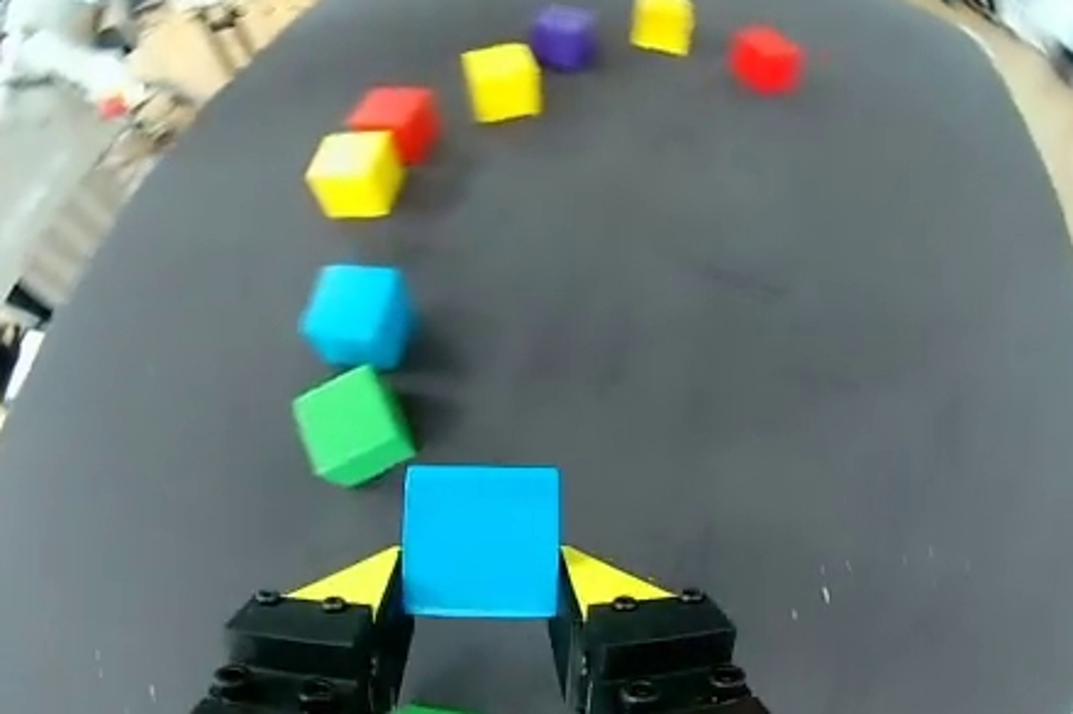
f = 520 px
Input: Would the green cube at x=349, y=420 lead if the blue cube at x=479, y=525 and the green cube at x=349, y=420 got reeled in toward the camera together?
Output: no
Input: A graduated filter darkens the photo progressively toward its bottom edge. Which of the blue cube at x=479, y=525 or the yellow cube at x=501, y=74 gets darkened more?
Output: the blue cube
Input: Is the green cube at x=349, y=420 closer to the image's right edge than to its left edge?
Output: no
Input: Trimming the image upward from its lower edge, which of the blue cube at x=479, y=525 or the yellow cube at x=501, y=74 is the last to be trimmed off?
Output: the yellow cube
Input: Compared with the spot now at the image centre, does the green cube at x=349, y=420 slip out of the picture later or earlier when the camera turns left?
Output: later
